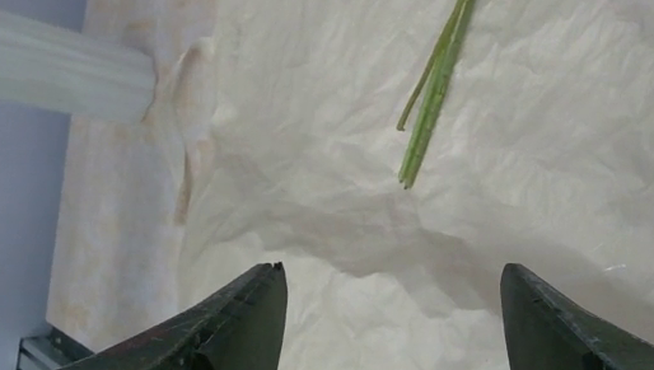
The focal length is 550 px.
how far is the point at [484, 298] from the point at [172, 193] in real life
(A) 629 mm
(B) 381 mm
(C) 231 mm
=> (B) 381 mm
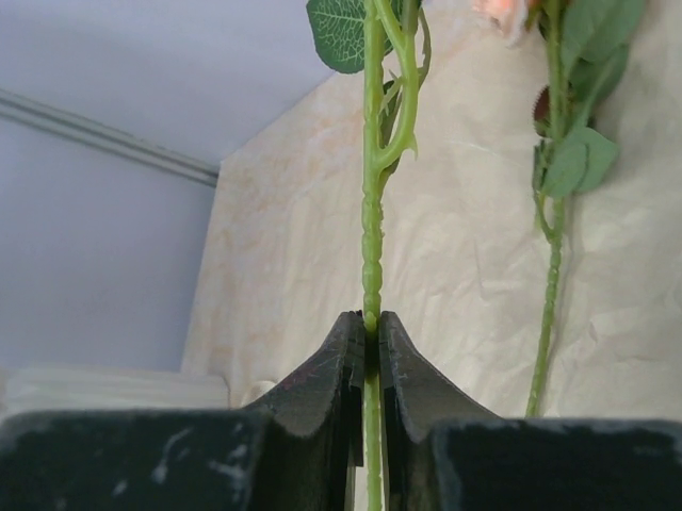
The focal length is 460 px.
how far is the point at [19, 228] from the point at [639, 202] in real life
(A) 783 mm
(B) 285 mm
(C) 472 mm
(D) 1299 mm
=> (A) 783 mm
